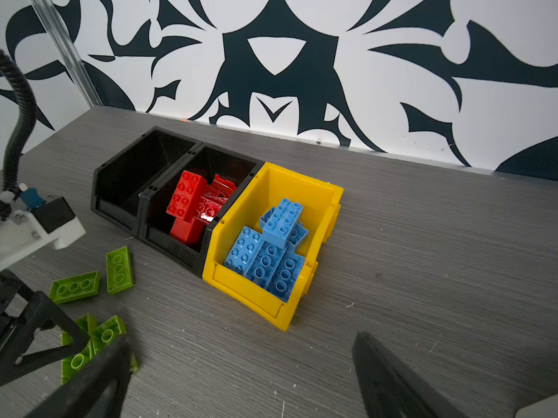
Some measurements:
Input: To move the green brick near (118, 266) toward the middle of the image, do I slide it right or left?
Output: right
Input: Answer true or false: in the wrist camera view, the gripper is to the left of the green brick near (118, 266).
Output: false
